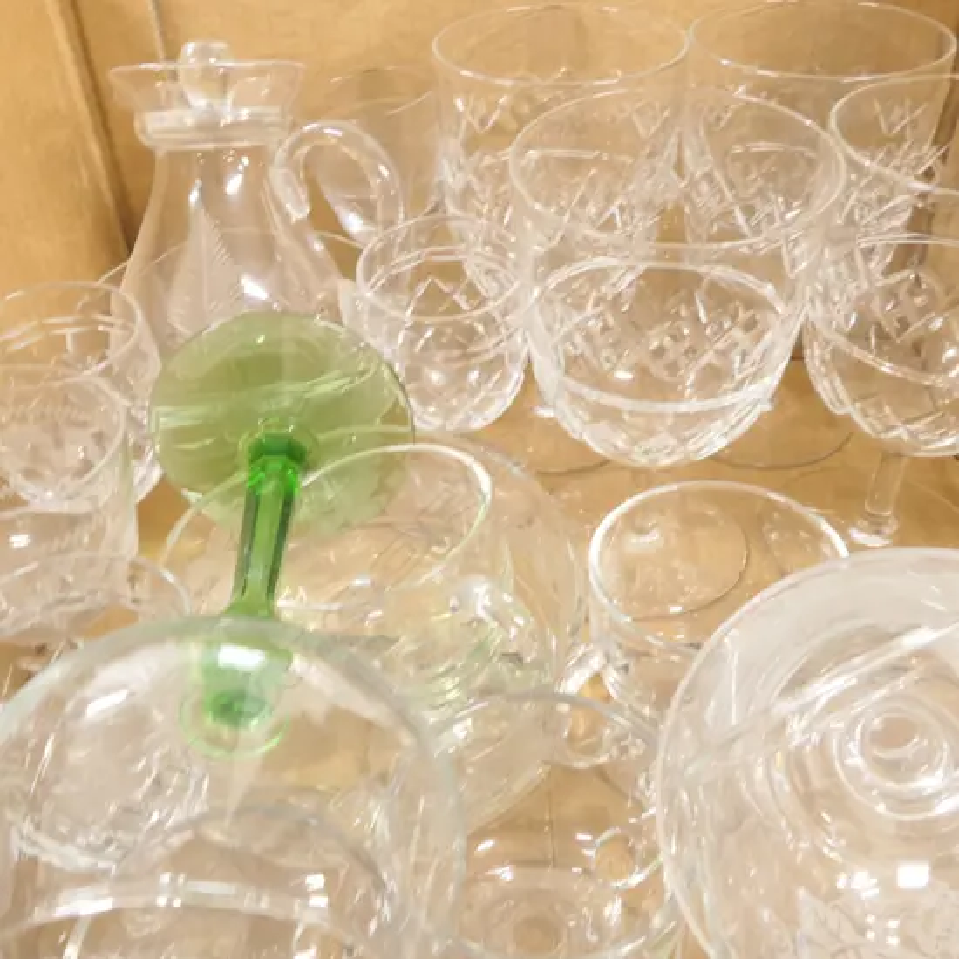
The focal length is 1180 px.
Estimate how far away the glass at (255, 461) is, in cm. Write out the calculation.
Opposite edges: (388, 364), (202, 719)
Physical span ≈ 8.2 cm
Span in the image = √((388 − 202)² + (719 − 364)²) = 401 px
Distance from the camera = focal length × physical span ÷ span in the image = 1180 × 8.2 ÷ 401 = 24.1 cm
